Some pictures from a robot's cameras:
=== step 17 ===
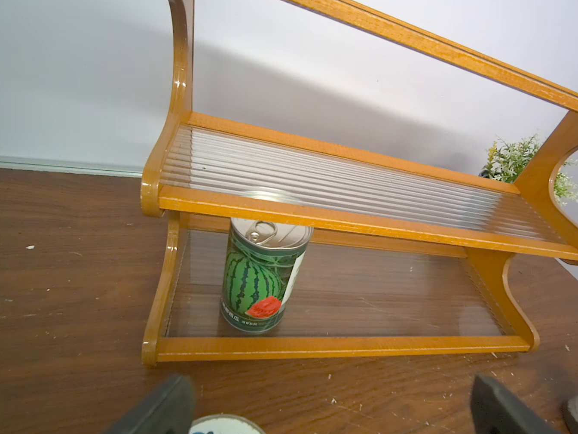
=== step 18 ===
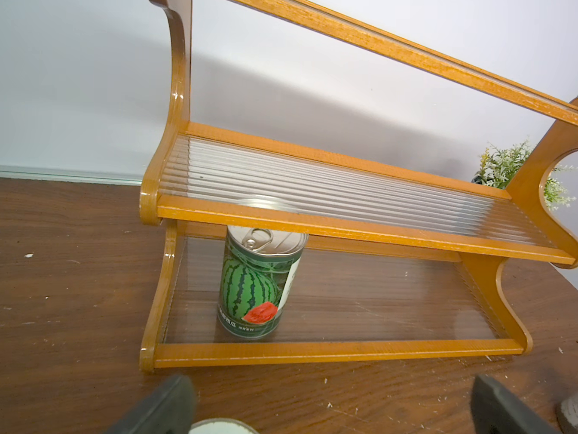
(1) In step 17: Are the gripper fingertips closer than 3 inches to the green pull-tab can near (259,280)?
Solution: nope
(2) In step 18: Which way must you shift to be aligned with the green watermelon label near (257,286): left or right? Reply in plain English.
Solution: The answer is left.
